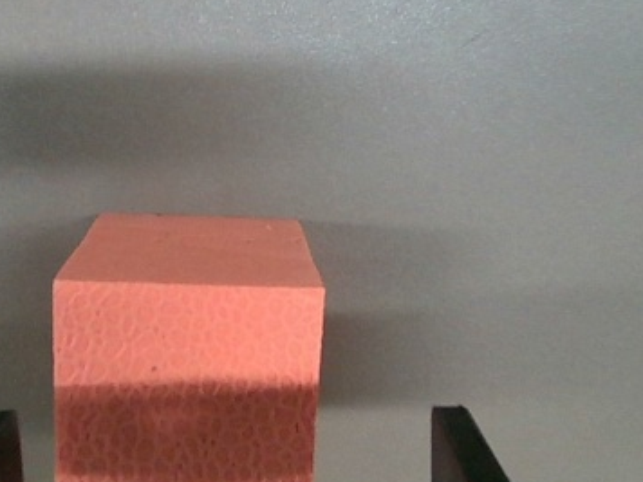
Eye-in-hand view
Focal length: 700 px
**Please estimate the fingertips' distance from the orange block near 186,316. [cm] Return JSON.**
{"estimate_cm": 2.9}

